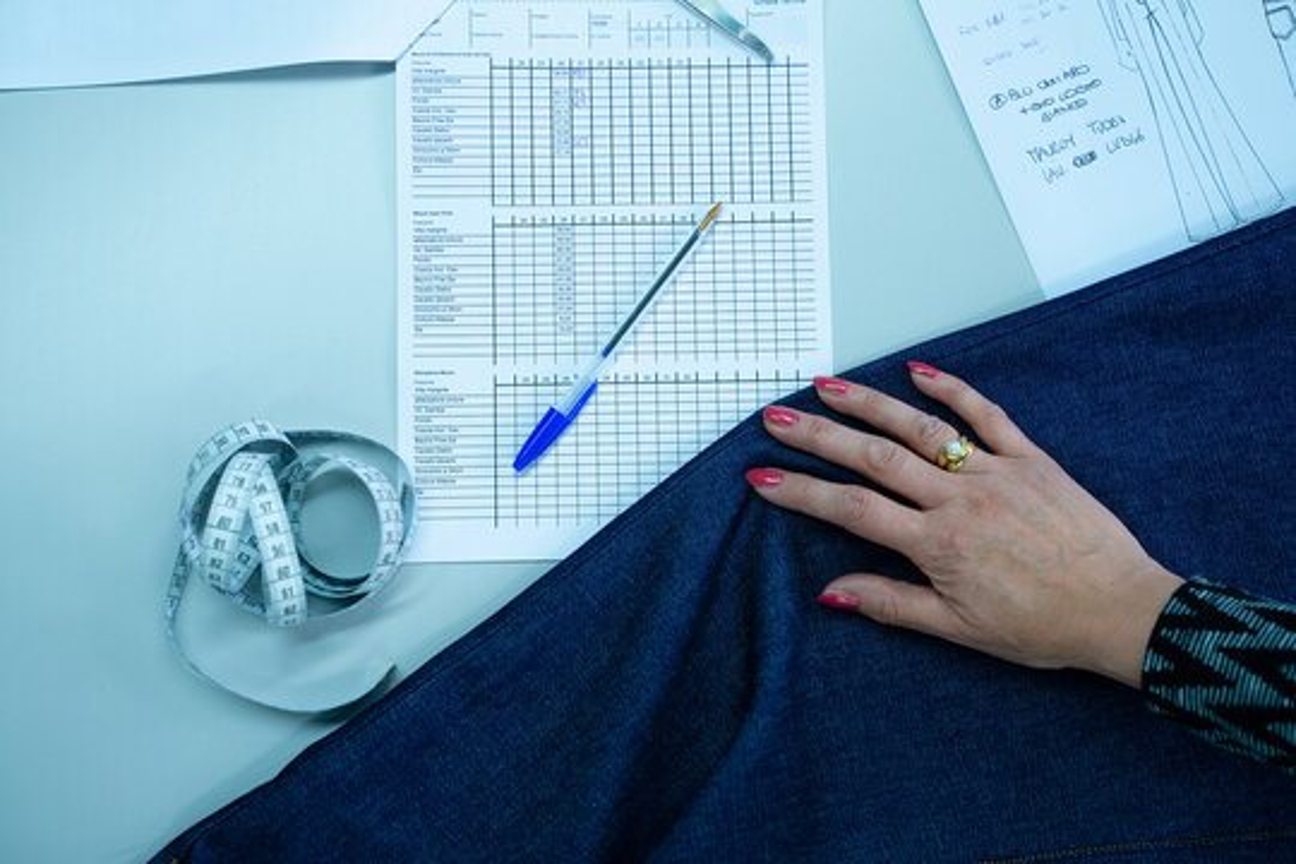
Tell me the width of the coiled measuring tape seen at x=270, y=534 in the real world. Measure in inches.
Around 4.3 in across.
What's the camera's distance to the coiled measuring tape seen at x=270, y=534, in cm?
It's 52.3 cm away.
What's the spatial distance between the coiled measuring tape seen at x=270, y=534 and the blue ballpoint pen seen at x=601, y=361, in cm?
That's roughly 16.8 cm.
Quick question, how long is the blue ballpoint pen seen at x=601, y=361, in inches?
It's 6.2 in long.
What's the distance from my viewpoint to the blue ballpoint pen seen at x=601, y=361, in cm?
Roughly 55.3 cm.
